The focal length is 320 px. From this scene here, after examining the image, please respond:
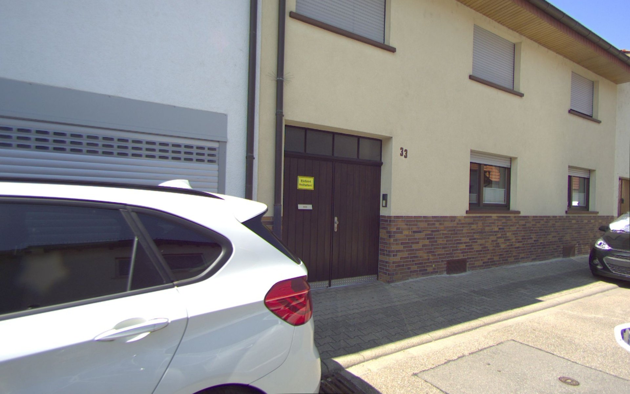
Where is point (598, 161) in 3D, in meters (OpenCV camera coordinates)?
(9.16, -1.19, 10.56)

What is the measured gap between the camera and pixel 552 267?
7.61 meters

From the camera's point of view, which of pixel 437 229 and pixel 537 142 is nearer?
pixel 437 229

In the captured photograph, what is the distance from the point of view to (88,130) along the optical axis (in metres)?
3.51

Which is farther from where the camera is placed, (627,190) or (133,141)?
(627,190)

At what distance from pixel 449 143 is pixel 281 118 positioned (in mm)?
3759

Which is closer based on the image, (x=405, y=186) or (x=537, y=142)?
(x=405, y=186)

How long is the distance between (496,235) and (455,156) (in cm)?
226

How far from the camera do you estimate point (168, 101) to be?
3.93 meters

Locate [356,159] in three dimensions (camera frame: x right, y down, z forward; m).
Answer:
(0.83, -0.82, 6.82)

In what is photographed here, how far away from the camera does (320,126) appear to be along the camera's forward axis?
5283mm

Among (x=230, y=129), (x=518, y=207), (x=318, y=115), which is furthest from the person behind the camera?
(x=518, y=207)

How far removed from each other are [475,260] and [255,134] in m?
5.57

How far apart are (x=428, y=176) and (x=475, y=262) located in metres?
2.44

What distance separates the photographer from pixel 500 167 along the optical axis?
330 inches

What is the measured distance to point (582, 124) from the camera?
9852mm

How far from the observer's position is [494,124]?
7527 millimetres

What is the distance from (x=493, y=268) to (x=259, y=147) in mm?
5863

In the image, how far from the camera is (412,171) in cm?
612

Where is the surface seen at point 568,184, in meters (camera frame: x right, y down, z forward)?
(8.27, -0.49, 10.64)

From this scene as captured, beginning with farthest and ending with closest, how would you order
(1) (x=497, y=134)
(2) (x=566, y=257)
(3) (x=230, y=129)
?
1. (2) (x=566, y=257)
2. (1) (x=497, y=134)
3. (3) (x=230, y=129)

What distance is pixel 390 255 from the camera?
5.86m

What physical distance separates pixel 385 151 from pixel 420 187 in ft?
3.49
